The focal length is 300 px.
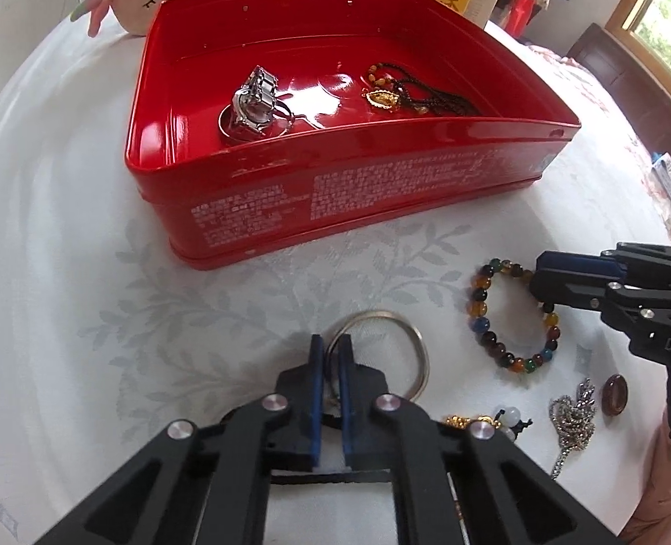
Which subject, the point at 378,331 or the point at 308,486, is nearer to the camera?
the point at 308,486

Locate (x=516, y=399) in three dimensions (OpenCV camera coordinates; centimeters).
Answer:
(9.4, 6.6, 12.7)

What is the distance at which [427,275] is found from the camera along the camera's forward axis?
148 mm

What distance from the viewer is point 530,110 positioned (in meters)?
0.171

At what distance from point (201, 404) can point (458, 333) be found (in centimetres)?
12.2

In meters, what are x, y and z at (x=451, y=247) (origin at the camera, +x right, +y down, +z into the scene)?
(0.063, -0.013, 0.157)

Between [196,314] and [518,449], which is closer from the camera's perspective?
[518,449]

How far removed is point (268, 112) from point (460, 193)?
4.76 inches

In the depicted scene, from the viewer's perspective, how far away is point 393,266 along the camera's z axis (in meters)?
0.147

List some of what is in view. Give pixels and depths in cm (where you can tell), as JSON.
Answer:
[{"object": "silver chain", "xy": [570, 416]}, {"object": "silver watch", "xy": [255, 100], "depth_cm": 15.0}, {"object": "brown oval stone", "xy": [614, 394]}, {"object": "dark bead necklace", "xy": [418, 95]}, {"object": "silver bangle", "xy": [399, 320]}, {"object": "open red tin", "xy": [354, 204], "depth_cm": 12.9}]

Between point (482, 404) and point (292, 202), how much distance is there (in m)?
0.126

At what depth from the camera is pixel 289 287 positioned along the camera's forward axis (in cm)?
13.5

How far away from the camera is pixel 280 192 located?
0.338 ft

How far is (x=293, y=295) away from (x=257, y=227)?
3.5cm

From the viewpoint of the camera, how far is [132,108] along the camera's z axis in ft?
0.264

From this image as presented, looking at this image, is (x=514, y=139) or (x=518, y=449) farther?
(x=514, y=139)

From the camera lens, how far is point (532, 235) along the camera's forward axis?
0.561 ft

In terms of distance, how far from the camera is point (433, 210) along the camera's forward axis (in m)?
0.165
